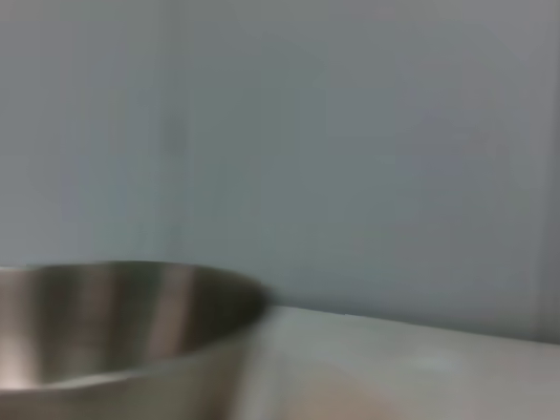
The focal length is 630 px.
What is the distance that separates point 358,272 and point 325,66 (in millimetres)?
199

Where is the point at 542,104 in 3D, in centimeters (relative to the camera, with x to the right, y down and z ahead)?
(20.6, -8.3, 50.6)

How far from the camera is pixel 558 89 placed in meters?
0.499

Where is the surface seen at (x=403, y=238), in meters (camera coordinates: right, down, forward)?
(0.113, 0.026, 0.584)

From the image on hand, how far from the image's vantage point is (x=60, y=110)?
0.812 metres

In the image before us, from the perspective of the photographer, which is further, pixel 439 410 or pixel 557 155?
pixel 557 155

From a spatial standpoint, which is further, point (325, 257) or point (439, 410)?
point (325, 257)

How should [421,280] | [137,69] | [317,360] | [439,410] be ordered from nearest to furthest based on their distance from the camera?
[439,410]
[317,360]
[421,280]
[137,69]

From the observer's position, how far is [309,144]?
0.625 metres

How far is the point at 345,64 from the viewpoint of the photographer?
0.593 m

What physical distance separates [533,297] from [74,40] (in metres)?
0.595

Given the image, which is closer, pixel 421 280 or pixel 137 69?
pixel 421 280

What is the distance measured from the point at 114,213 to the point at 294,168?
26.6cm

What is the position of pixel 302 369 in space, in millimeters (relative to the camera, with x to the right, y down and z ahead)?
(17, 118, 472)

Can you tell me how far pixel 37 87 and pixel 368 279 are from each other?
51.3 cm

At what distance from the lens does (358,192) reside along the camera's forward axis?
1.977ft

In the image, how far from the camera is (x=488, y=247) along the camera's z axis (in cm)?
54.4

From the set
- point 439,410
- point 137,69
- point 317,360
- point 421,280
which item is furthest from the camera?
point 137,69

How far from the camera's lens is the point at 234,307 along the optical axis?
36.9cm

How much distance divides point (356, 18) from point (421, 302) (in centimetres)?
26.6

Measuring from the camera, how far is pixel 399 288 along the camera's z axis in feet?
1.945

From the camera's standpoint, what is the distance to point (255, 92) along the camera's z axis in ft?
2.138

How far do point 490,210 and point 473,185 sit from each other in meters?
0.025
